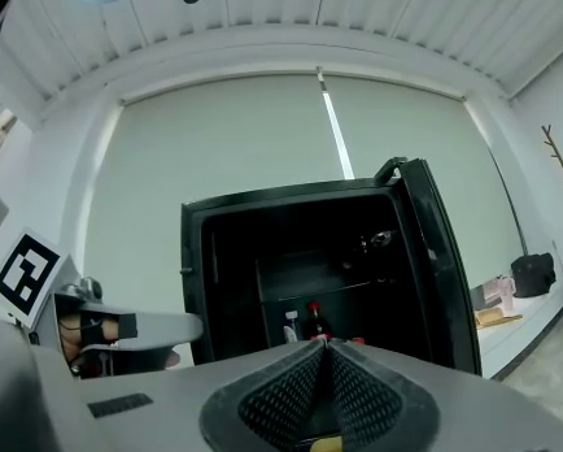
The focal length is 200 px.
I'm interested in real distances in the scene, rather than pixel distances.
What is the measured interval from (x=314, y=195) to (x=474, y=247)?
148.2 cm

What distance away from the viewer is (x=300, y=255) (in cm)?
58.1

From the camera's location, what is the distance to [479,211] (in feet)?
3.470

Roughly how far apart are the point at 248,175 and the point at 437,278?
110.0 cm

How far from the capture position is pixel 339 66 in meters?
1.388

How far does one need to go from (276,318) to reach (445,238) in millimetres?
470

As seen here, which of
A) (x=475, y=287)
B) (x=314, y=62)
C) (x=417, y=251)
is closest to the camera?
(x=417, y=251)

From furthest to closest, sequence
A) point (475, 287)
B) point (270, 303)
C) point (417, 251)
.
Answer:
1. point (475, 287)
2. point (270, 303)
3. point (417, 251)

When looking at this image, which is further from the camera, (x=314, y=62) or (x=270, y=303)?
(x=314, y=62)

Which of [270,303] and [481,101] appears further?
[481,101]

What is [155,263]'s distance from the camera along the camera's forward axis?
1.043 metres

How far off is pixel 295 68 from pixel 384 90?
0.811 meters

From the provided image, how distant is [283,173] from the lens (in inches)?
45.67

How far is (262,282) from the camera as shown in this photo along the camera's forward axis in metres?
0.563

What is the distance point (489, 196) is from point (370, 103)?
1.338 metres

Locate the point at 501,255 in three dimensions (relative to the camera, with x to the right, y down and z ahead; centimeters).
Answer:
(173.3, 21.5, 94.3)

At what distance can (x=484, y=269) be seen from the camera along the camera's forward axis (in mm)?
919

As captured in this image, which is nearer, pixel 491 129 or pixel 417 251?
pixel 417 251

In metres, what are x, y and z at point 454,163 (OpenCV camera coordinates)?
(1.394, -0.561, 1.188)

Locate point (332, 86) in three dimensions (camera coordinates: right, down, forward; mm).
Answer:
(367, -1159, 1398)

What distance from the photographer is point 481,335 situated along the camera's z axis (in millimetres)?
624

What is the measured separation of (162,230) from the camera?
3.585 feet

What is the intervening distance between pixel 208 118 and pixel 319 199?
136.7cm
